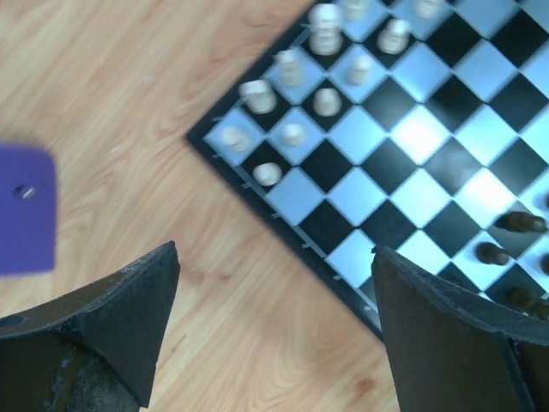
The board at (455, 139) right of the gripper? yes
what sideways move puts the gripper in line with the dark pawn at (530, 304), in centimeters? right 16 centimeters
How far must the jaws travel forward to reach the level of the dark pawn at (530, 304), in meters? 0.02 meters
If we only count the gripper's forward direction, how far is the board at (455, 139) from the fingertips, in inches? 5 inches
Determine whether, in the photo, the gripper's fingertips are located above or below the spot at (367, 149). below
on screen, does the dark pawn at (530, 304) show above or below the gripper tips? below
